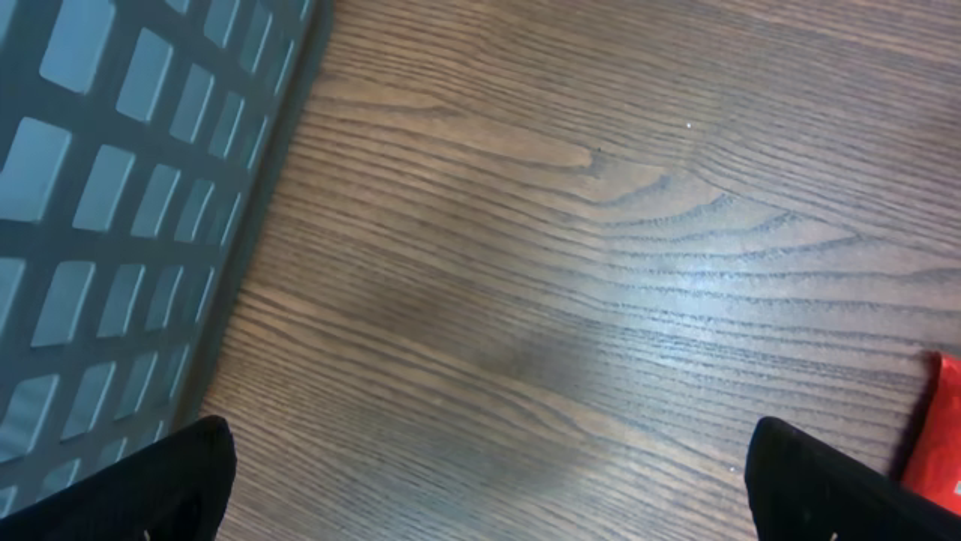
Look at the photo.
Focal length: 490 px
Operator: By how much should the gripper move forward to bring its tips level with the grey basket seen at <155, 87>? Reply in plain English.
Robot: The fingertips would come level with the grey basket seen at <155, 87> after a forward move of 85 mm.
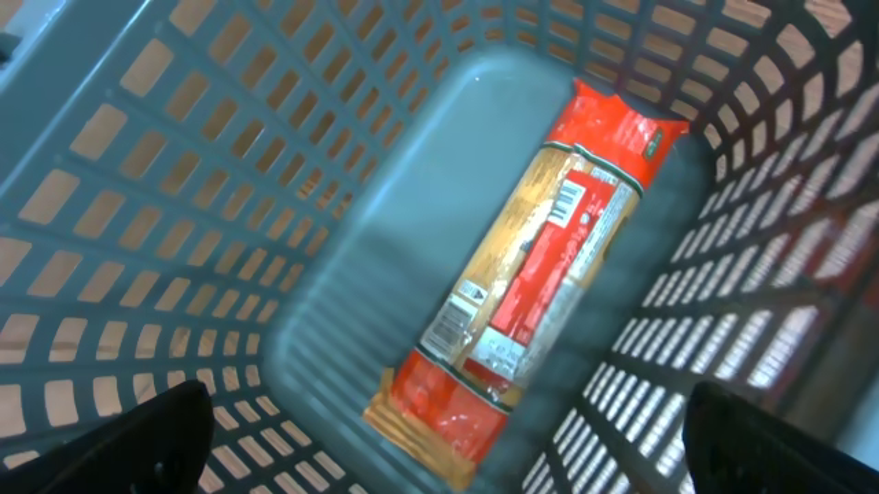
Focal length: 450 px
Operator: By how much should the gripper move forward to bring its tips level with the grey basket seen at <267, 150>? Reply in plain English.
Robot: The fingertips would come level with the grey basket seen at <267, 150> after a forward move of 205 mm.
